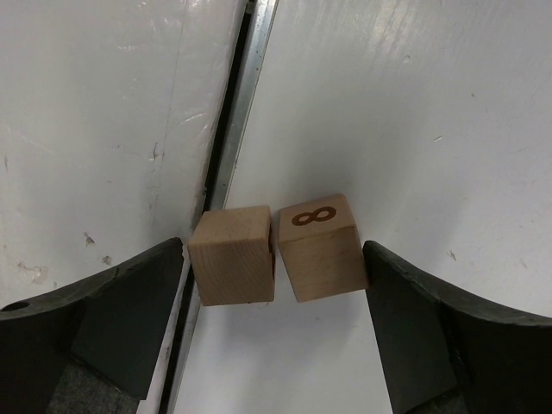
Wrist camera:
Q: Depth of the marked cube from the viewer? Tell me briefly.
A: Roughly 12.5 cm from the viewpoint.
